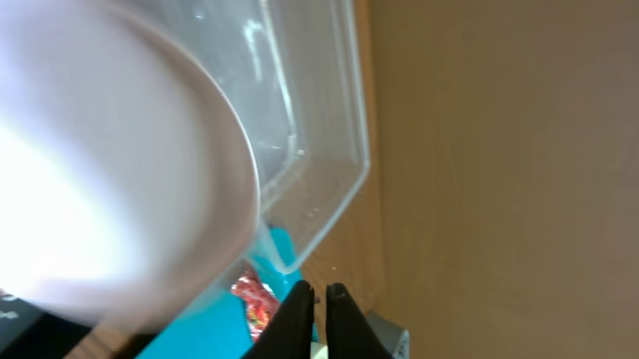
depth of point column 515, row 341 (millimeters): 768
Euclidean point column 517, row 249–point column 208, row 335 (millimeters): 577
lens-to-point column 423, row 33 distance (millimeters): 509
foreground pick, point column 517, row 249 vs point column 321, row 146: point column 321, row 146
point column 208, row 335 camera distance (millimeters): 365
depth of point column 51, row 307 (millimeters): 230
